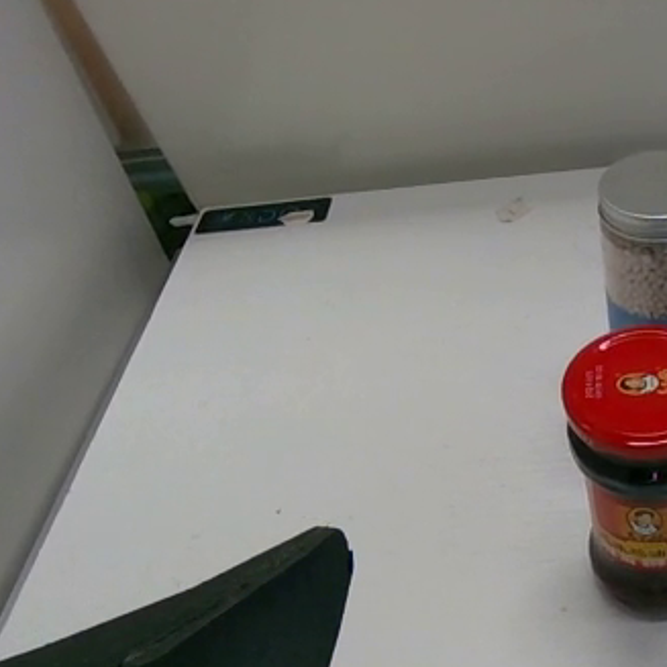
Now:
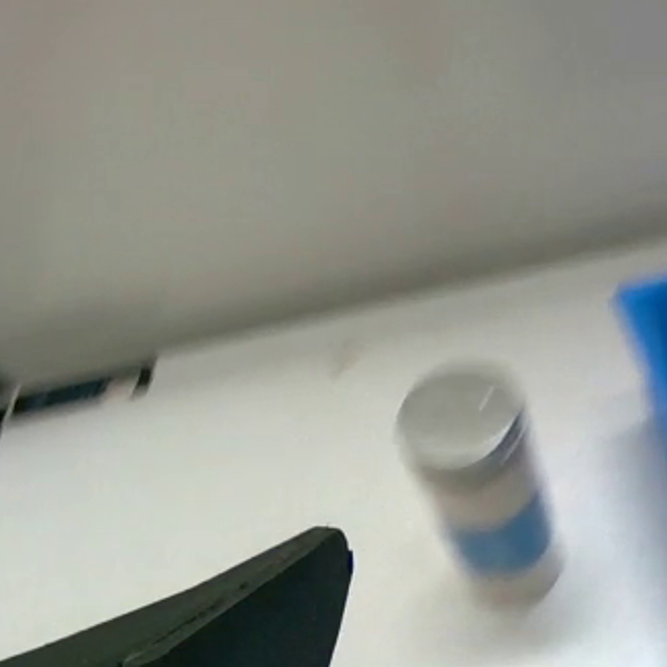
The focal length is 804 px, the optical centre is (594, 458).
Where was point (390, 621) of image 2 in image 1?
[538, 433]
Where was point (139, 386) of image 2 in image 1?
[315, 219]
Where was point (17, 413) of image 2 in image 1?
[201, 229]
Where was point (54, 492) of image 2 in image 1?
[228, 296]
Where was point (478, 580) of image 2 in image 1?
hidden
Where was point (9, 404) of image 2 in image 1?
[195, 221]
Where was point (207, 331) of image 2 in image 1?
[382, 180]
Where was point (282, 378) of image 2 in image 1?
[451, 223]
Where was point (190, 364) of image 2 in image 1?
[364, 203]
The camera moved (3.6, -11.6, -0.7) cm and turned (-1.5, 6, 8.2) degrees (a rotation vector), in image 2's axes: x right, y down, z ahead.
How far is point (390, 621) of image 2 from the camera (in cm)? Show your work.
Same point in image 1: (538, 433)
Lens distortion: small
Without the rotation = (538, 433) rotated by (1.5, -6, -8.2) degrees = (448, 426)
Parallax in y = 426 - 621 = -195 px
Pixels from centre = 426 - 458 = -32 px
Depth = (focal length * move down - pixels from centre * move ahead) / parallax = (804 * (-11.6) - (-32) * (-0.7)) / (-195) = (-9326.4 - 22.4) / (-195) = -9348.8 / (-195) = 47.9 cm
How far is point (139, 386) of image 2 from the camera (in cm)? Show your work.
Same point in image 1: (315, 219)
Lens distortion: small
Without the rotation = (315, 219) rotated by (1.5, -6, -8.2) degrees = (179, 235)
Parallax in y = 235 - 386 = -151 px
Pixels from centre = 235 - 458 = -223 px
Depth = (focal length * move down - pixels from centre * move ahead) / parallax = (804 * (-11.6) - (-223) * (-0.7)) / (-151) = (-9326.4 - 156.1) / (-151) = -9482.5 / (-151) = 62.8 cm
